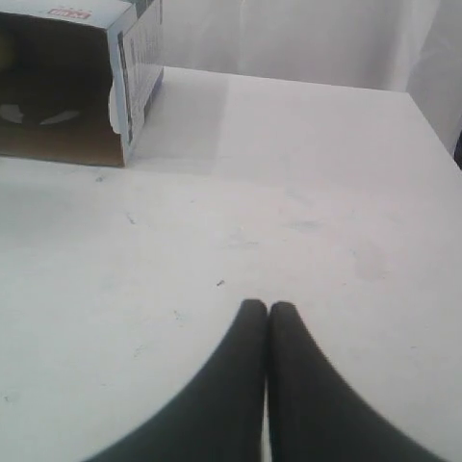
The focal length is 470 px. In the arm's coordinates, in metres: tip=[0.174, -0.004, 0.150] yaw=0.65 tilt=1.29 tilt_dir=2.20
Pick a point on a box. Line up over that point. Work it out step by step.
Box: at (137, 60)
Going straight down, the gripper lands: below the picture
Error right in the picture ≈ -0.121 m
Error up in the picture ≈ 0.393 m
Picture right, in the arm's axes = (cos(yaw), sin(yaw)) = (cos(0.65), sin(0.65)) = (0.796, 0.605)
Picture up, in the arm's axes = (-sin(yaw), cos(yaw)) = (-0.605, 0.796)
Move = error right × picture right + error up × picture up = -0.121 × (0.796, 0.605) + 0.393 × (-0.605, 0.796) = (-0.334, 0.240) m
Goal = tip + move = (0.174, -0.004) + (-0.334, 0.240) = (-0.160, 0.236) m
Distance to move = √((-0.334)² + 0.240²) = 0.411 m
Already lined up (within 0.02 m)? 0.411 ≥ 0.02, so no
